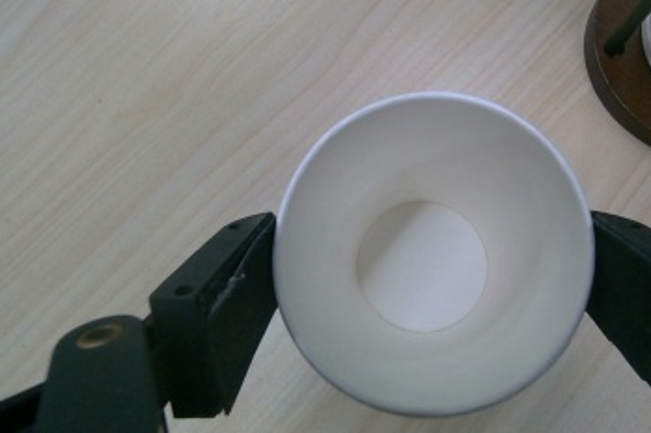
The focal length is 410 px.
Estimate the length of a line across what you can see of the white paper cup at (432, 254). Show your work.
Actual size ≈ 6.7 cm
Opposite edges: (275, 254), (592, 254)
Size in the image = 592 - 275 = 317 px
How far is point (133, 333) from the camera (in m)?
0.062
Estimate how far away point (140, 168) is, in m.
0.185
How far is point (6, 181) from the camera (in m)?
0.187
